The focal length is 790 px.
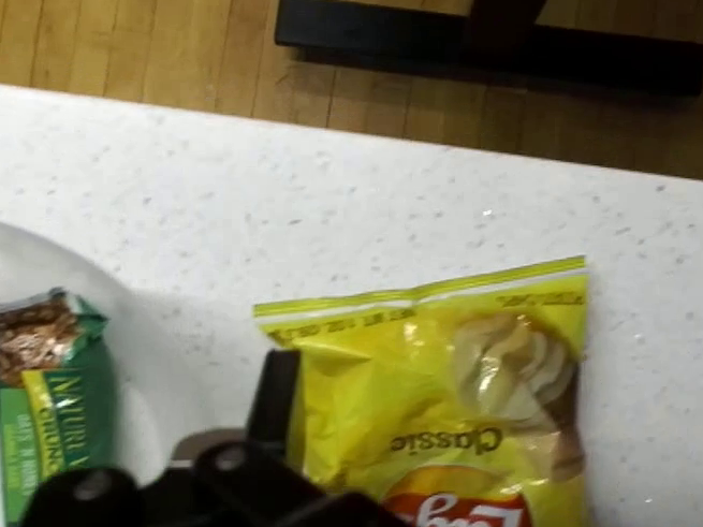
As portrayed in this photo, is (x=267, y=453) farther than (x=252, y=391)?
No

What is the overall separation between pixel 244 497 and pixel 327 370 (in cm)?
20.4

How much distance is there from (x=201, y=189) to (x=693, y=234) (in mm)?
209

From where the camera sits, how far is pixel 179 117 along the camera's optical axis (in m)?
0.33

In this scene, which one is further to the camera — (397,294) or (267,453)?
(397,294)

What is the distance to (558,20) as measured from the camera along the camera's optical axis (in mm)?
1144

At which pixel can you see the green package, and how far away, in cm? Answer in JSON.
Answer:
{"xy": [56, 424], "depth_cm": 29.9}

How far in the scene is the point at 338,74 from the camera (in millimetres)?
1181

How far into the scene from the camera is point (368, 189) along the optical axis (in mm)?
335

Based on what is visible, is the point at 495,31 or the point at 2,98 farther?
the point at 495,31

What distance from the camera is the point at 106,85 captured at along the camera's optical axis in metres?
1.21

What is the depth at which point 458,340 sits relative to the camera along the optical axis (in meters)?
0.30

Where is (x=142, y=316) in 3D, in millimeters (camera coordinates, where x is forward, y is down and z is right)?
(301, 20, -80)

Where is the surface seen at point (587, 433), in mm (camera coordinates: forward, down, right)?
(330, 72, 100)

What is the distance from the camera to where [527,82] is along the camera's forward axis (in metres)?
1.12

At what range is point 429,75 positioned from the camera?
1.15 m

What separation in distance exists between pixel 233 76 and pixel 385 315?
95.0cm

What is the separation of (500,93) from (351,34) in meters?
0.23
